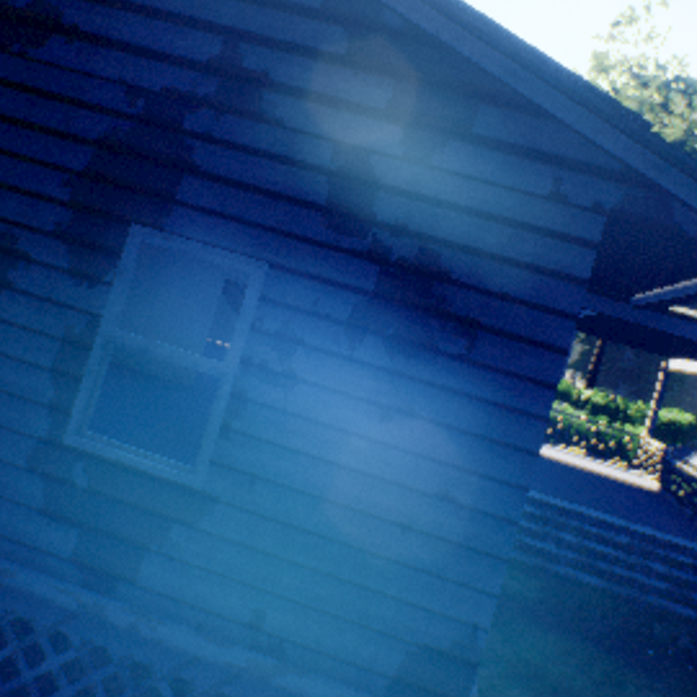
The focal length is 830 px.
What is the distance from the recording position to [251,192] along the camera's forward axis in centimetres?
568

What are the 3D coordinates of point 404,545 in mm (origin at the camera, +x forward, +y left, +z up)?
(5554, -376, -1263)

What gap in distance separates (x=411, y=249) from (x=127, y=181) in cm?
208

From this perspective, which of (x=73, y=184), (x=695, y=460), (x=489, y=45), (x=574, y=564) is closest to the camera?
(x=489, y=45)

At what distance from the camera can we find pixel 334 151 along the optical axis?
18.3ft

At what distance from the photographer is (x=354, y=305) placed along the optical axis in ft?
18.3

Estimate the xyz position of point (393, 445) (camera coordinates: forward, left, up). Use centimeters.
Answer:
(555, -31, -62)

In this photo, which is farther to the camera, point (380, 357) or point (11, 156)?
point (11, 156)

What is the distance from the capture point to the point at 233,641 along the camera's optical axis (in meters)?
5.75

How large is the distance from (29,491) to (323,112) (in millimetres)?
3337

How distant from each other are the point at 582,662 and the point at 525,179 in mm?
7213

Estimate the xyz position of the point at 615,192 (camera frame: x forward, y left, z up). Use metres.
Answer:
(5.29, -1.76, 1.04)

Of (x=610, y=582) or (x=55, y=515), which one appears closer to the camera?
(x=55, y=515)

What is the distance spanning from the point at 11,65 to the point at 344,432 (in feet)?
11.8

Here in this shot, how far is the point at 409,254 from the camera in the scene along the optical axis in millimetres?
5516

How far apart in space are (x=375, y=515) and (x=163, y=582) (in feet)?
4.98

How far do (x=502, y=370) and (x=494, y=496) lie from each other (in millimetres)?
816

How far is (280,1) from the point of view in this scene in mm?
5629

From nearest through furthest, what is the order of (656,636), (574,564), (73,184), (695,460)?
(73,184), (656,636), (574,564), (695,460)

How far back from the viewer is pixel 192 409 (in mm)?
13930

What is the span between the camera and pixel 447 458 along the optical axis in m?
5.50

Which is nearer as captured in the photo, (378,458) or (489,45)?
(489,45)

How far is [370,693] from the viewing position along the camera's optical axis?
18.4ft
